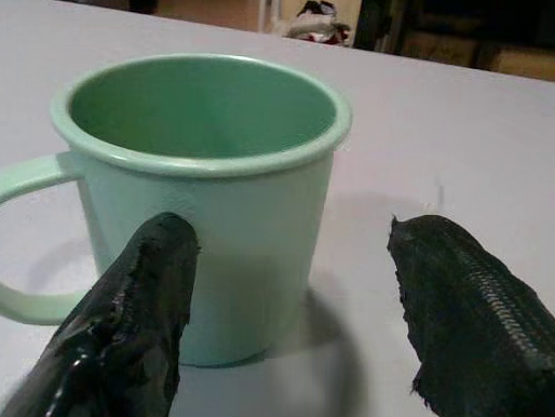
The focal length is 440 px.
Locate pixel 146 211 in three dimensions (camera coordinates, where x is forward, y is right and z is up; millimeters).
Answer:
(108, -32, -1)

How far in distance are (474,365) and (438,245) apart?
22 mm

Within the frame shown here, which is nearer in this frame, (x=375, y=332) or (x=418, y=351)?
(x=418, y=351)

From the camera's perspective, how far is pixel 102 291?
0.068 m

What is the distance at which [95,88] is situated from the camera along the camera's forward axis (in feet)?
0.493

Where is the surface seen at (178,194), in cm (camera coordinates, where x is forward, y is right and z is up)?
(10.9, -2.5, 0.3)

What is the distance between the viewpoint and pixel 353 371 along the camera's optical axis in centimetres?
14.8

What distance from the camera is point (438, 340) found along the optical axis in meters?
0.075

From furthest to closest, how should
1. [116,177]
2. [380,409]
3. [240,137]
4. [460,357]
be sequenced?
[240,137] > [380,409] > [116,177] > [460,357]

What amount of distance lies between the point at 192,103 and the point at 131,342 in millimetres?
127

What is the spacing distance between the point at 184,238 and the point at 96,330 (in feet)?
0.128

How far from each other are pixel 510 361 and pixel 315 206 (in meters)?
0.074

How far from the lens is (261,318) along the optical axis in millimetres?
141

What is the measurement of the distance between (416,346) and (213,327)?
0.068 metres

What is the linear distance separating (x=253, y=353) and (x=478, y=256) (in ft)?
0.311

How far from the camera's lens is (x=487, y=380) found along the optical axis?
66 millimetres

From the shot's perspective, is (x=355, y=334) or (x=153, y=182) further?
(x=355, y=334)

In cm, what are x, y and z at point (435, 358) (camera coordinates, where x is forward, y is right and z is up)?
(7.5, 2.6, -2.5)

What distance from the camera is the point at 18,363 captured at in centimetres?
13.6

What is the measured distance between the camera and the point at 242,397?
0.138 m

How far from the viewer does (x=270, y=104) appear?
168 mm

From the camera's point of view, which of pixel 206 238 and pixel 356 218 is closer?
pixel 206 238

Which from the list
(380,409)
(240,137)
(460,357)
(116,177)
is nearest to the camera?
(460,357)
